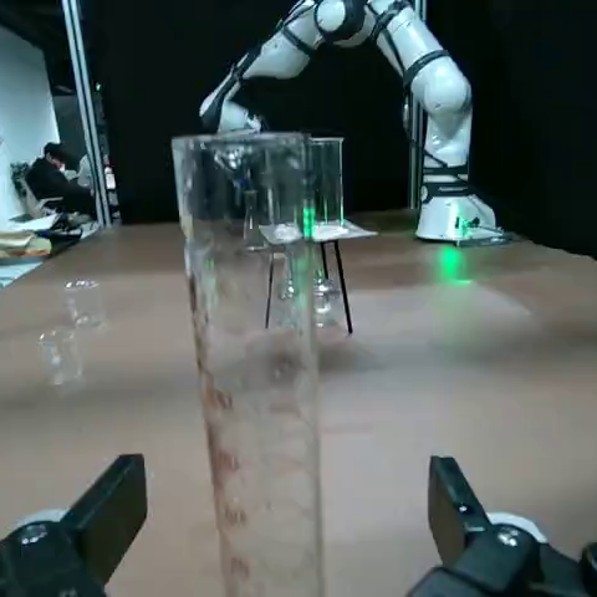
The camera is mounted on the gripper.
Along the gripper frame's vertical axis, how far is the graduated cylinder at [254, 362] from where the gripper points (cm)?
=> Nudge it 4.1 cm up.
left/right distance from the fingertips to the graduated cylinder at [254, 362]
Give it in cm.
=> Approximately 0.6 cm left.
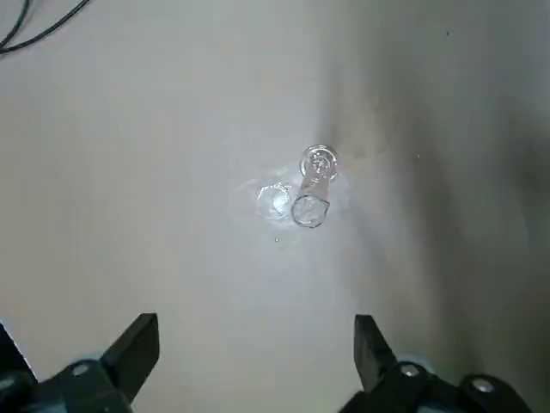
Along the gripper frame's vertical axis, how far is the cylinder at [314, 185] from where the gripper points (cm)?
=> Nudge it 4.4 cm up.
left/right distance from the fingertips to the cylinder at [314, 185]
Give it in cm.
=> Approximately 6.0 cm right.
